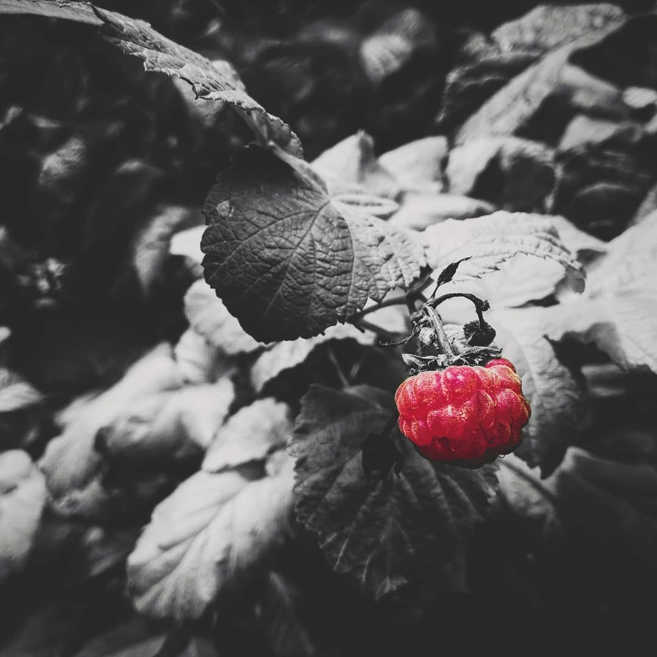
Q1. What's the depth to the raspberry stem near [469, 297]?
[A] 0.047 m
[B] 0.093 m
A1. B

Q2. I'd like the distance from the camera to the red raspberry near [463, 412].
[A] 0.083 m
[B] 0.020 m
[C] 0.010 m
[D] 0.041 m
A2. A

Q3. Which one is more distant from the lens: the serrated leaf near [295, 252] or pixel [457, 307]?
[A] pixel [457, 307]
[B] the serrated leaf near [295, 252]
A3. A

